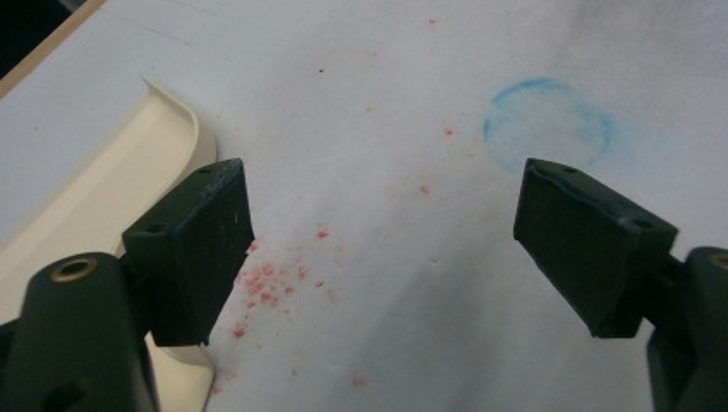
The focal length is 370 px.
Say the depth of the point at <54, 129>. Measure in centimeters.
The camera sees the point at <54, 129> at a depth of 26.2 centimetres.
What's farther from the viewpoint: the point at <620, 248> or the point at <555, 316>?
Seen from the camera, of the point at <620, 248> and the point at <555, 316> the further one is the point at <555, 316>.
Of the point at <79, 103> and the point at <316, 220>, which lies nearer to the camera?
When the point at <79, 103> and the point at <316, 220> are compared by distance to the camera, the closer is the point at <316, 220>.
